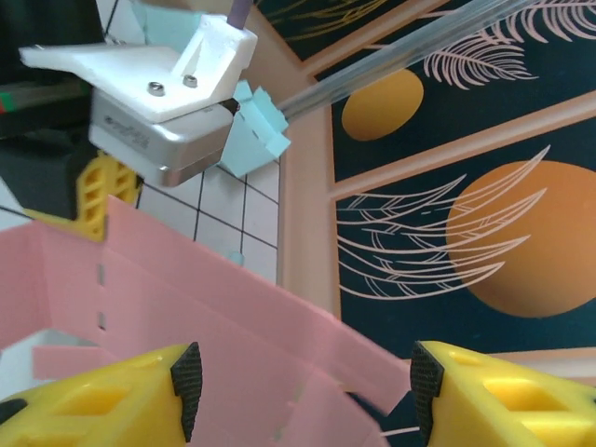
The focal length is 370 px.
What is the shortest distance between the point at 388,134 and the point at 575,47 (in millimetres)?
311

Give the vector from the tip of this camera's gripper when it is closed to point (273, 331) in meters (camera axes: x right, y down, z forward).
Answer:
(-0.014, 0.019, 0.093)

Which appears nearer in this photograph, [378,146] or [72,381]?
[72,381]

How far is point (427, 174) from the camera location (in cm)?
63.8

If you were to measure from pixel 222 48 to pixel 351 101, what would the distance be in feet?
2.315

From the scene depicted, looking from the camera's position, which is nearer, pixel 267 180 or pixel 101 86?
pixel 101 86

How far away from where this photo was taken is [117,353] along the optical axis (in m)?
0.258

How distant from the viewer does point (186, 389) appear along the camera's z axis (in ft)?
0.276

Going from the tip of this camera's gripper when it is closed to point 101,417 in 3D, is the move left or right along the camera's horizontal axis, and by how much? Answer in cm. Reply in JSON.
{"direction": "left", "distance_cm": 3.4}

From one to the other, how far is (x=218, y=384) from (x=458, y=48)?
0.733 metres

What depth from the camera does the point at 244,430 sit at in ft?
0.730

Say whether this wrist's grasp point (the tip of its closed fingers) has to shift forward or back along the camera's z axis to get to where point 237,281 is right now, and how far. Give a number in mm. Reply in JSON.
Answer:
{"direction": "forward", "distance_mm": 91}

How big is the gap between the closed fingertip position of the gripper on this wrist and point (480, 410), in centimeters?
4.4

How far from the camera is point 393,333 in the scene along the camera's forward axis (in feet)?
1.882

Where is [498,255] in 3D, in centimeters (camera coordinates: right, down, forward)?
(28.8, 4.0, 52.5)

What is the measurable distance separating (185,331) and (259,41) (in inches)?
26.78

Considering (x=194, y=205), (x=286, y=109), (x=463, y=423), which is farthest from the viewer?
(x=286, y=109)

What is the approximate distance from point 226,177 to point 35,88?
1.691 ft

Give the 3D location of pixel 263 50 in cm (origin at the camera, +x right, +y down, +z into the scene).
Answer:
(-7.1, -36.4, 75.4)

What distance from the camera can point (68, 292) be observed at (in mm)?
249

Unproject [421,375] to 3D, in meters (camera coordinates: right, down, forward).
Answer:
(0.029, 0.035, 0.087)

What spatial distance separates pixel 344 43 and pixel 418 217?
1.297 ft

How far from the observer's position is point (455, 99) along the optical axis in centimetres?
65.8

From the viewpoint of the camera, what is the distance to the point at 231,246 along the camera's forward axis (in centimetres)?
62.1

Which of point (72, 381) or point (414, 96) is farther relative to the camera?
point (414, 96)

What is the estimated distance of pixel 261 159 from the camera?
0.690 m

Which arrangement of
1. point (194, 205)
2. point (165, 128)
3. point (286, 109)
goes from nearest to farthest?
point (165, 128)
point (194, 205)
point (286, 109)
